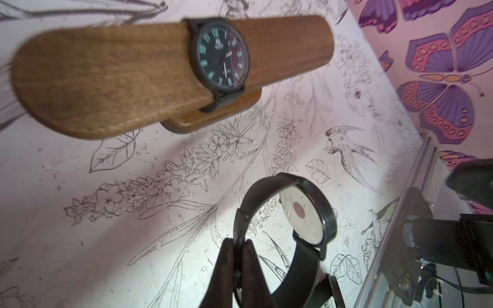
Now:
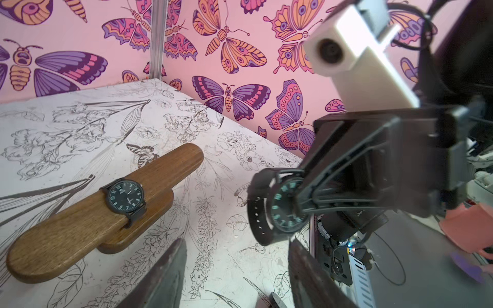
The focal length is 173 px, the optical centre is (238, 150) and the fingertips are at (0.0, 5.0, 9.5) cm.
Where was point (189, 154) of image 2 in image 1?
[317, 38]
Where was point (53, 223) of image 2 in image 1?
[97, 41]
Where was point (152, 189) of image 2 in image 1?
[258, 69]
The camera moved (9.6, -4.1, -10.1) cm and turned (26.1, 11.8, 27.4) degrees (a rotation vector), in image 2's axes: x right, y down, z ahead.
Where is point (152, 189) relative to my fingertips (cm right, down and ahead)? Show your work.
In image 1: (258, 69)
Lens distortion: small
With the camera's turn undone = (258, 69) rotated by (-26.1, -11.8, -27.4) degrees = (204, 158)
Parallax in x = 204 − 152 = 52 px
Pixels from centre = 204 − 238 = -34 px
Depth = (focal length × move right − pixels from centre × move ahead) ÷ parallax = (173 × 9.6 − (-34) × (-10.1)) ÷ 52 = (1660.8 − 343.4) ÷ 52 = 1317.4 ÷ 52 = 25.3 cm
Right of the camera ≈ -12.5 cm
Down from the camera ≈ 5.2 cm
Offset = (right, down, depth) − fingertips = (-12.5, 5.2, 25.3) − (0.0, 5.0, 9.5) = (-12.5, 0.2, 15.8) cm
If I closed now, would that point be between the fingertips? no
